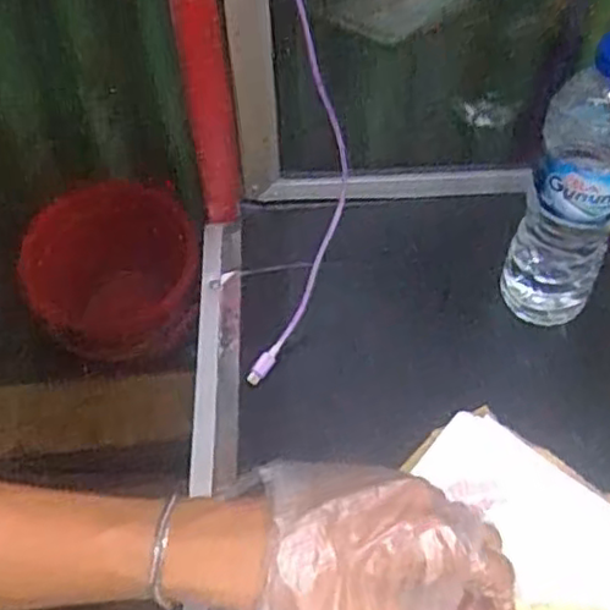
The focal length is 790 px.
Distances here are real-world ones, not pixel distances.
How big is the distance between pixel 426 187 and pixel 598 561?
333 millimetres

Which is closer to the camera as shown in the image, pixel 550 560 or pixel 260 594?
pixel 260 594

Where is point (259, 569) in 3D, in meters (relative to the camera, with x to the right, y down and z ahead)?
(-0.021, 0.124, 0.378)

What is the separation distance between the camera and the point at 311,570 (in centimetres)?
37.8

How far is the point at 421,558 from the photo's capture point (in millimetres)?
380

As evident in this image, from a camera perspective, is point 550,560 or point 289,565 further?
point 550,560

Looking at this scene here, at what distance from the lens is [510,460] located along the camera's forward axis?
532mm

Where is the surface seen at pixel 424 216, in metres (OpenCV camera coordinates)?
(0.101, -0.074, 0.660)

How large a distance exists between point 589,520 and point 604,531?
1.1 cm

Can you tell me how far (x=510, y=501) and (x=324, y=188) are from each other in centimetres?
30.0

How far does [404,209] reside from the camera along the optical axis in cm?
66.6

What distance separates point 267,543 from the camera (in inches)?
15.04

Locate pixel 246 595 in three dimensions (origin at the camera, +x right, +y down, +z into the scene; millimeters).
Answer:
(-27, 136, 378)

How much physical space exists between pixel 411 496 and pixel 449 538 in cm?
2.9

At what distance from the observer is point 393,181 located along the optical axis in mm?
682

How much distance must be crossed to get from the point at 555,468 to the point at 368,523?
7.78 inches

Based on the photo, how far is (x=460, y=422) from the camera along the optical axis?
547 millimetres

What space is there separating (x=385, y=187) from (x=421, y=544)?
368mm

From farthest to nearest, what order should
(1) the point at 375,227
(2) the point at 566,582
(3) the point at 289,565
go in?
(1) the point at 375,227 > (2) the point at 566,582 > (3) the point at 289,565

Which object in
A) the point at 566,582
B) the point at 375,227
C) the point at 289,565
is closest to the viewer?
the point at 289,565

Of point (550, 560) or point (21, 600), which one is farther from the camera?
point (550, 560)

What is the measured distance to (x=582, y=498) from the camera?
20.31 inches

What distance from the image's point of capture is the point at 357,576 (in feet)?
1.250
